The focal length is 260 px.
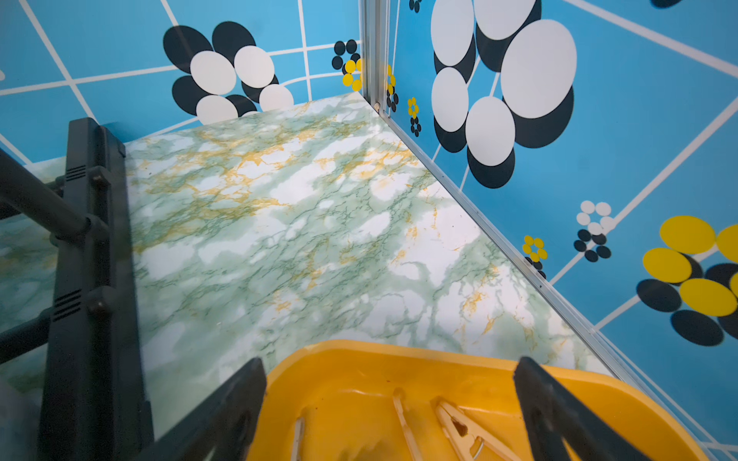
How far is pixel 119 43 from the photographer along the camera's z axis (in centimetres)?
32.4

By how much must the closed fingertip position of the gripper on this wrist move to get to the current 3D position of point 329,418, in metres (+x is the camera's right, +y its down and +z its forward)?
(-0.039, 0.078, 0.088)

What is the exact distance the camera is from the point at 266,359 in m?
0.21

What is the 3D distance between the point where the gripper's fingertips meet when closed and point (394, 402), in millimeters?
118

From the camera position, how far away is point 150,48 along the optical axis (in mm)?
340

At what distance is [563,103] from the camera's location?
9.58 inches

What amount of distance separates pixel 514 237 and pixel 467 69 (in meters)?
0.21

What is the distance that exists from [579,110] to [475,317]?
19.9cm

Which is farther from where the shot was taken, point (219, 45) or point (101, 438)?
point (219, 45)

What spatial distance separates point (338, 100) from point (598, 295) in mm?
468

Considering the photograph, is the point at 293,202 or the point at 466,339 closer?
the point at 466,339

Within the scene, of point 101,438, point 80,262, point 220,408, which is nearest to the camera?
point 220,408

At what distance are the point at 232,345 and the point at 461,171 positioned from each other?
34.9 centimetres

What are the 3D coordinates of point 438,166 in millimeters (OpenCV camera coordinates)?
(94, -94, 440)

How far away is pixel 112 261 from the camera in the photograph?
0.22 meters

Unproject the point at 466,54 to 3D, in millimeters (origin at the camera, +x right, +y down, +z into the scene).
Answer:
(103, -200, 321)

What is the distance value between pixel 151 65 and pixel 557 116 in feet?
1.67

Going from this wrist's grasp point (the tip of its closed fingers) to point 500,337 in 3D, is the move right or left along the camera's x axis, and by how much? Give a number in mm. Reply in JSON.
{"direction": "right", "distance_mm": 103}

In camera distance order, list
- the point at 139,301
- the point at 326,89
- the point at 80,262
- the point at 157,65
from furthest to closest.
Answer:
1. the point at 326,89
2. the point at 157,65
3. the point at 139,301
4. the point at 80,262

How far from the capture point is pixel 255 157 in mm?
359

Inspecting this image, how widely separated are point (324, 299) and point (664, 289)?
0.30 m

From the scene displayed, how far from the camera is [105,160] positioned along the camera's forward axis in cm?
29.3

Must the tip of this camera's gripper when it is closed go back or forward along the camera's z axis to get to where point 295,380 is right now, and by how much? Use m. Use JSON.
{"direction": "forward", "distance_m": 0.063}

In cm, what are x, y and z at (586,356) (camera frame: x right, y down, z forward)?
(17.5, 10.6, 22.2)

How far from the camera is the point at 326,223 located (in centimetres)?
29.5

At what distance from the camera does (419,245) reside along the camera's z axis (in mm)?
286

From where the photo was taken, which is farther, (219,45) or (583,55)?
(219,45)
